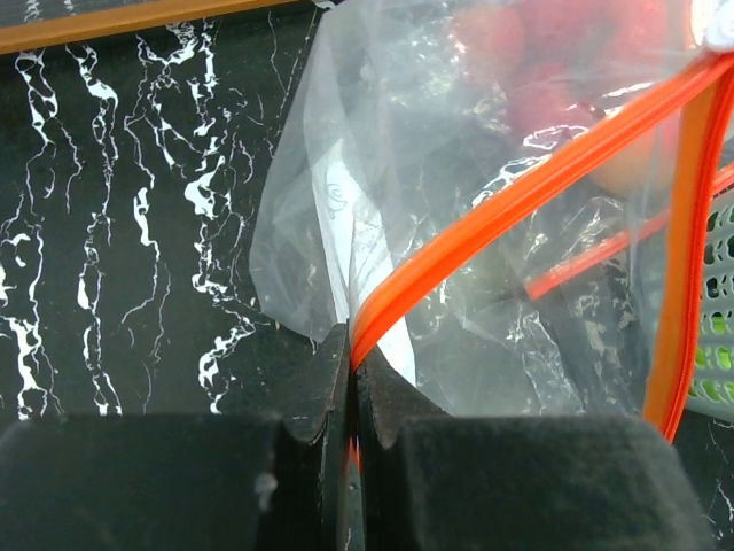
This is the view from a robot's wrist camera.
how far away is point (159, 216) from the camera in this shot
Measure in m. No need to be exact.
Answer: 0.39m
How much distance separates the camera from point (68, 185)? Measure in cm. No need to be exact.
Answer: 39cm
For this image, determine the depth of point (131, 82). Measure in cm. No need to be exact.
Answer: 41cm
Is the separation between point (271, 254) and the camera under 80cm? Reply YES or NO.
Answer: YES
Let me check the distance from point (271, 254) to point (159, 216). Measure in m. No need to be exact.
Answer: 0.10m
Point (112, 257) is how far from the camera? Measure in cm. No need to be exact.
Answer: 38cm
